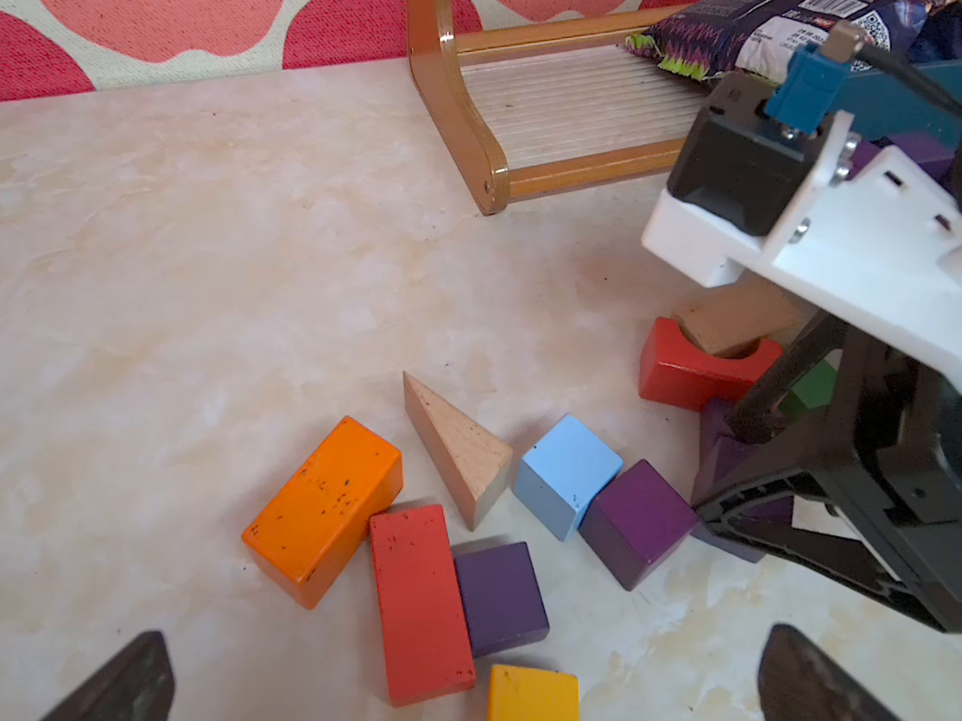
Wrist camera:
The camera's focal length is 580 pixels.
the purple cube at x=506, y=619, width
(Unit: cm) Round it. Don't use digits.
Three centimetres
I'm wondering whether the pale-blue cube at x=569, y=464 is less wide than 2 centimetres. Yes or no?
No
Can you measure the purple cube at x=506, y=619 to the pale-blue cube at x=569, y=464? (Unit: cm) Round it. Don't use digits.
Six centimetres
